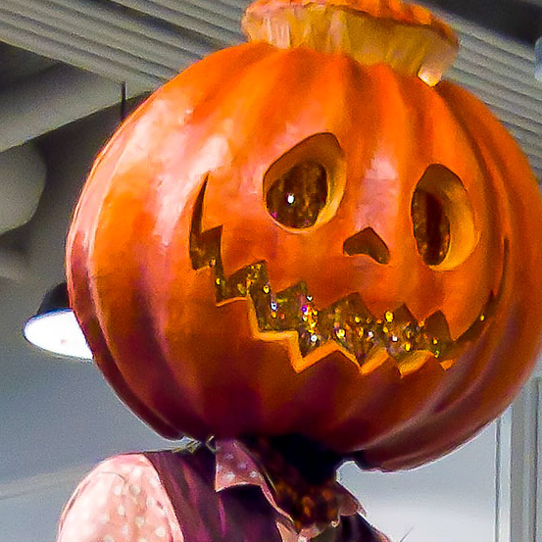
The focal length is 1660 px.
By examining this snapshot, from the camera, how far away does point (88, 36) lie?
12.5ft

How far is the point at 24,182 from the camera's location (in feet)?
17.6

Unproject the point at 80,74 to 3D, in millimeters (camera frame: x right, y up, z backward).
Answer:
(-526, 542, -4608)

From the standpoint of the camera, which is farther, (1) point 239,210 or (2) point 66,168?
(2) point 66,168

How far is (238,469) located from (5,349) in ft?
15.8

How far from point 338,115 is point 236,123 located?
0.08 metres

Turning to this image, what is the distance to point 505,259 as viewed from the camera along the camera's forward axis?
131 centimetres

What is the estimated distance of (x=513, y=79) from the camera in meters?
3.85

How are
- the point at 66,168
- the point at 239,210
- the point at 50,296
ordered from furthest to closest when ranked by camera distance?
the point at 66,168, the point at 50,296, the point at 239,210

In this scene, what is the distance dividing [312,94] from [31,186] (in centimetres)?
420

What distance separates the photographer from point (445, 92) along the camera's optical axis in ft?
4.54

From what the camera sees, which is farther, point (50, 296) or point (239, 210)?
point (50, 296)

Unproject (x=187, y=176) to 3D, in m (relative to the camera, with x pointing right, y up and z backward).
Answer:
(-0.06, 0.07, -1.26)

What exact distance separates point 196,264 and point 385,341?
0.51 ft

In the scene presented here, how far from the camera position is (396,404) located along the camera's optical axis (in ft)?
4.17

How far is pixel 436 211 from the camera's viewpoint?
1.32 meters

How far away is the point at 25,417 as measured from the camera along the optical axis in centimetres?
586

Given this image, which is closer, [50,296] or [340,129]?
[340,129]

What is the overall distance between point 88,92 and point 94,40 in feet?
2.50

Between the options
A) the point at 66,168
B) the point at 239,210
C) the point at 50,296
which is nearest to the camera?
the point at 239,210

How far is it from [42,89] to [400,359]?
3532 mm

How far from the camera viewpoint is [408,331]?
1.27 metres

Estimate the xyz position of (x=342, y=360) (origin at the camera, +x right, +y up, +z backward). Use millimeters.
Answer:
(54, -67, -1238)
